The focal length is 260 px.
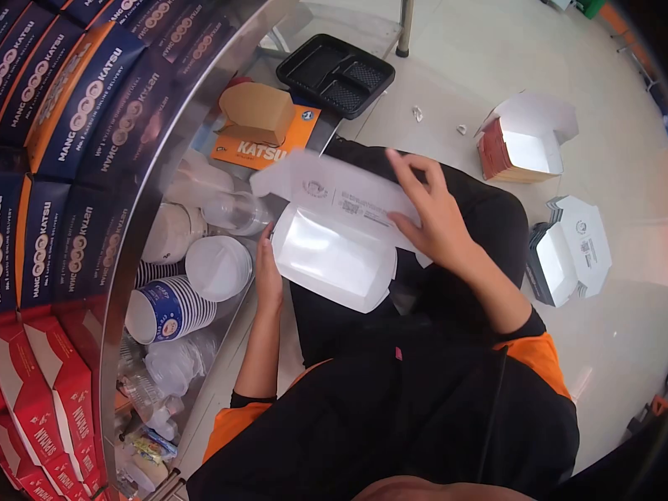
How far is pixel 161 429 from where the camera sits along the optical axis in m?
0.550

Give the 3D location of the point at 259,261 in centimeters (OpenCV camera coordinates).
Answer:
(-11.9, 1.7, 40.3)

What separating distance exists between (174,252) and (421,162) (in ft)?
1.479

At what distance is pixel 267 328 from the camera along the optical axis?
380 mm

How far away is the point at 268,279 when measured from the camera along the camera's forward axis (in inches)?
15.28

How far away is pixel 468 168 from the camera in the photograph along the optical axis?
59.4cm

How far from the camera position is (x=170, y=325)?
39.1 cm

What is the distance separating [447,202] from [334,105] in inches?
13.58

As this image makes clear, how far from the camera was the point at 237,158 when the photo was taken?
1.702 feet

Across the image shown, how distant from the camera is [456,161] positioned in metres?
0.600

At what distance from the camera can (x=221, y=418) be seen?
1.110ft

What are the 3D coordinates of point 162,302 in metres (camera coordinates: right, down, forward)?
(-0.305, 0.092, 0.380)

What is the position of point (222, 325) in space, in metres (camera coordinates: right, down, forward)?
(-0.300, 0.205, 0.633)

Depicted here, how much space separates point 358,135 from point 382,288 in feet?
1.357

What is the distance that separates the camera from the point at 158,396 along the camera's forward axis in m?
0.474
